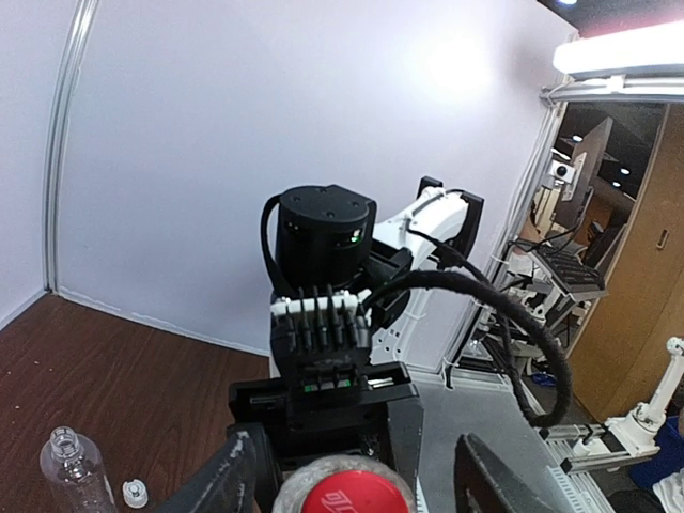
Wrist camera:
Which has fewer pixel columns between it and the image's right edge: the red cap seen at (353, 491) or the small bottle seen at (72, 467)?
the red cap
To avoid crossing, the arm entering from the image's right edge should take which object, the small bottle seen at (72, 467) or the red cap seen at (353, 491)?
the red cap
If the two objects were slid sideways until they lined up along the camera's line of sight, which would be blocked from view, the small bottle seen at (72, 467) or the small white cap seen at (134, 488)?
the small white cap
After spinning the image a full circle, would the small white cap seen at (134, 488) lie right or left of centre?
left
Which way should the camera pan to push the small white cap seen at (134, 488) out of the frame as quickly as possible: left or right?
right
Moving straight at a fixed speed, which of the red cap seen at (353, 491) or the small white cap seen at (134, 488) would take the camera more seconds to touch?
the small white cap
